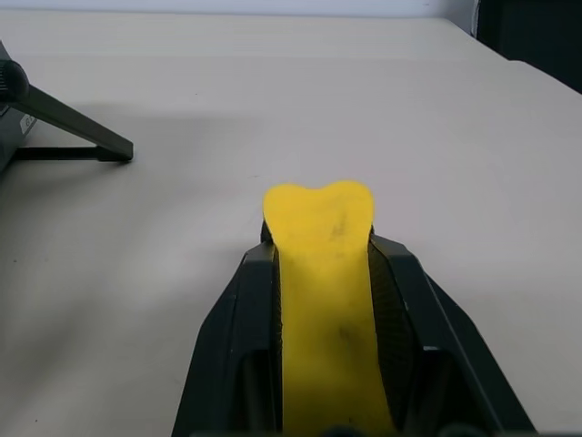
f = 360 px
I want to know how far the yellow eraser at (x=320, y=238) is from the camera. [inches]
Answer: It's 3.8 inches away.
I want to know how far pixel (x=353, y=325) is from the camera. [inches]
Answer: It's 3.3 inches away.
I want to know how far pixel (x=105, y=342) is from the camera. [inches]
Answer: It's 4.8 inches away.
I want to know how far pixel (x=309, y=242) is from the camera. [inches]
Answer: It's 3.8 inches away.
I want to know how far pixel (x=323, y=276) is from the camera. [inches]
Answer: It's 3.6 inches away.
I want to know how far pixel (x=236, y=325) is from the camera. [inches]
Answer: It's 2.5 inches away.
